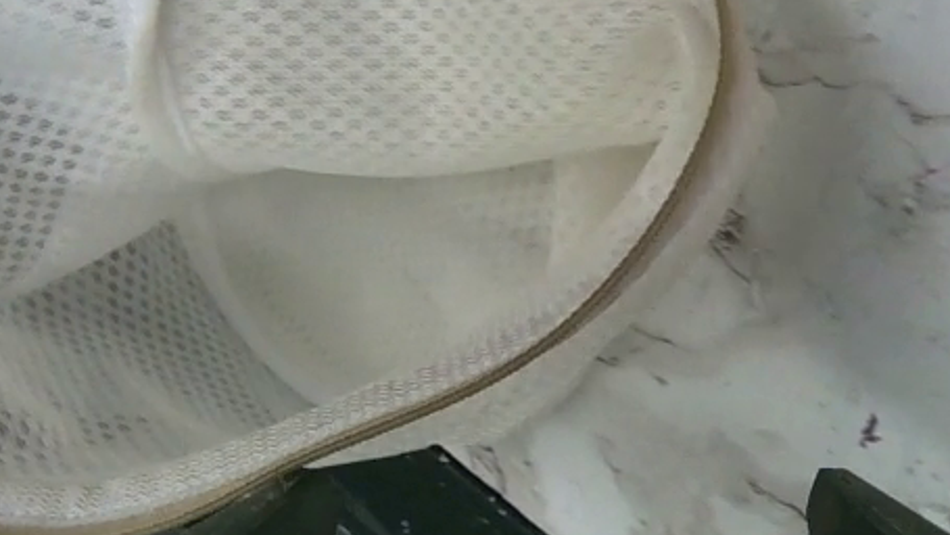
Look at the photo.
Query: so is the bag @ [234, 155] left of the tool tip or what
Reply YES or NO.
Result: YES
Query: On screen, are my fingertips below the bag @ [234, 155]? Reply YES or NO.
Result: YES.
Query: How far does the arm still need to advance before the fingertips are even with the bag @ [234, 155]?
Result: About 3.1in, forward only.
